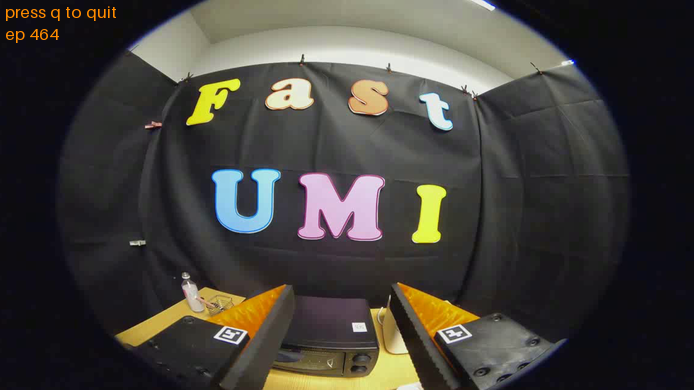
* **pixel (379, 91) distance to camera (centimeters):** 91.0
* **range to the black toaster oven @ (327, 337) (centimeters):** 28.6
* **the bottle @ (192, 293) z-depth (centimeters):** 43.5
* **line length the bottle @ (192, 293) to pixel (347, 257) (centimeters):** 65.9
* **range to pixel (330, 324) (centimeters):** 33.4
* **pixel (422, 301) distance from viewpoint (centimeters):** 10.0
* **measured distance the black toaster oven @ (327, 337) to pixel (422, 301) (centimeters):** 31.5
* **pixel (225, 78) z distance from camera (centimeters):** 80.6
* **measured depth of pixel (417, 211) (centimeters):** 88.1
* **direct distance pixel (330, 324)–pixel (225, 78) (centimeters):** 139.5
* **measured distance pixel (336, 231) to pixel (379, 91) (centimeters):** 84.7
